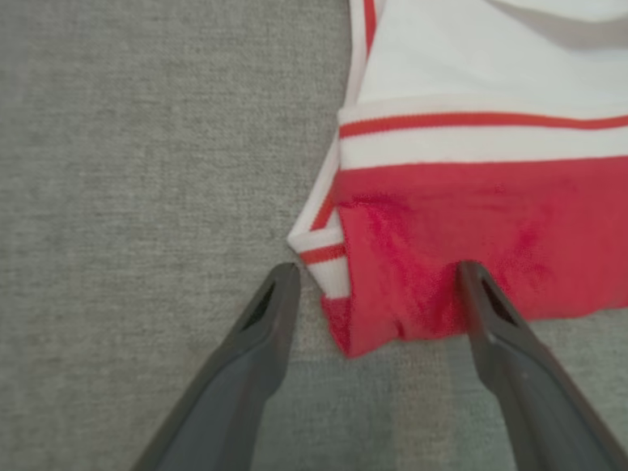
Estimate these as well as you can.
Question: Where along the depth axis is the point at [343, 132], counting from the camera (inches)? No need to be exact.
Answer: Around 4 inches.

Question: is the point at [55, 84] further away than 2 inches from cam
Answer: yes

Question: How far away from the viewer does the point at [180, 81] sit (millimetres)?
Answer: The point at [180, 81] sits about 118 millimetres away.

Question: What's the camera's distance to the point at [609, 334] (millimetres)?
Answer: Estimated at 100 millimetres.

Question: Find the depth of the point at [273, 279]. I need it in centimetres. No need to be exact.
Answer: That's 9 centimetres.

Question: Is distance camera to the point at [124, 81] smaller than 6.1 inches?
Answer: yes

